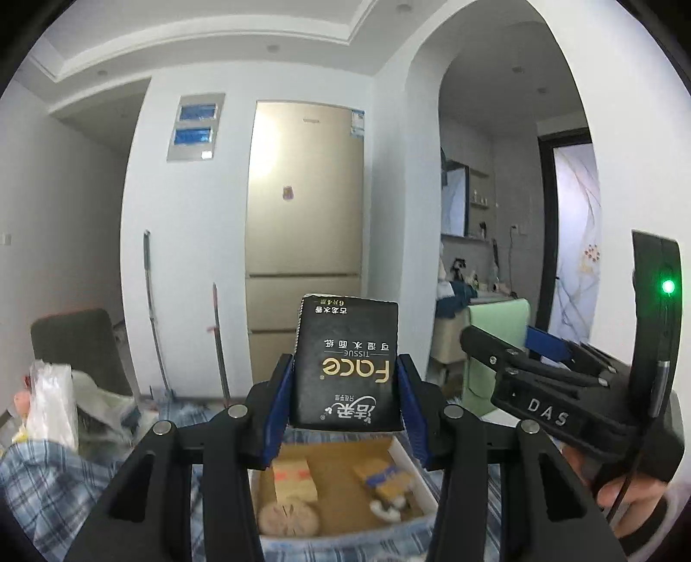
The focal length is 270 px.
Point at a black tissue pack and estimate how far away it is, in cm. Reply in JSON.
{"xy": [346, 368], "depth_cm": 10.6}
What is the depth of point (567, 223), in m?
1.404
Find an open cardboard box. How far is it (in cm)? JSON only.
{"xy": [410, 467], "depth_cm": 34.3}
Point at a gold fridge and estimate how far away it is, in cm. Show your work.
Pixel: (302, 216)
Endpoints: (244, 241), (362, 244)
Size in pixels = sqrt((362 - 244)^2 + (244 - 241)^2) = 118 px
Actual size: about 52.7 cm
Depth = focal length * actual size / size in pixels = 270 * 52.7 / 118 = 120.6 cm
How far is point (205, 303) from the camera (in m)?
1.507
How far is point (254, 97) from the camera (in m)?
1.359
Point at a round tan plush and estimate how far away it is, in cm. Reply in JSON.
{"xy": [287, 517], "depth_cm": 25.1}
